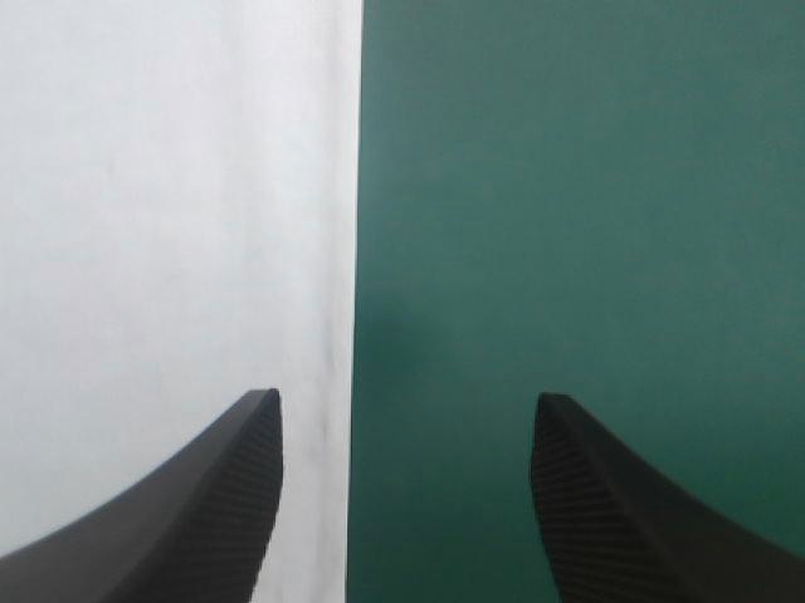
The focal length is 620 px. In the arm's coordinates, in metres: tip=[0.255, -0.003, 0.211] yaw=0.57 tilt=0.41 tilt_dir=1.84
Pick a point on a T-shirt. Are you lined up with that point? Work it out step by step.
T-shirt: pixel (165, 189)
Going straight down, the gripper lands at: (361, 360)
Error right in the picture ~ -0.077 m
Error up in the picture ~ 0.066 m
Picture right, in the arm's axes = (cos(yaw), sin(yaw)) = (cos(0.57), sin(0.57)) = (0.842, 0.540)
Picture up, in the arm's axes = (-sin(yaw), cos(yaw)) = (-0.540, 0.842)
Move = error right * picture right + error up * picture up = -0.077 * (0.842, 0.540) + 0.066 * (-0.540, 0.842) = (-0.100, 0.014) m
Target = tip + move = (0.255, -0.003) + (-0.100, 0.014) = (0.155, 0.011) m
Distance to move = sqrt((-0.100)**2 + 0.014**2) = 0.101 m
Lined up (within 0.02 m)? 0.101 >= 0.02, so no
